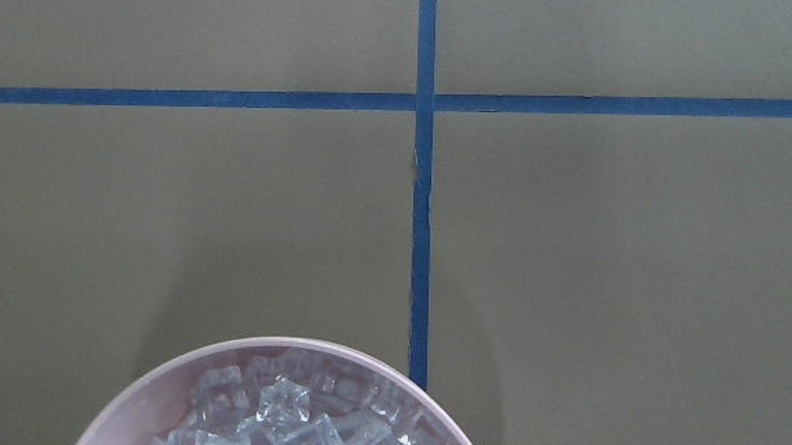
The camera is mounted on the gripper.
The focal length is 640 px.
[request] Planning a pinch grasp on the ice located at (286, 399): how wide is it? Use millimeters. A rough figure will do. Don't use digits.
[reply] twenty-three millimetres
[request] Tell me the distance between the pink bowl located at (150, 406) and the ice located at (286, 399). Use millimeters. A rough figure will do. Don't use digits.
[reply] sixty-four millimetres
[request] The pink bowl is how far from the camera? Use millimeters. A rough figure will do. Don't use digits.
[reply] three hundred millimetres
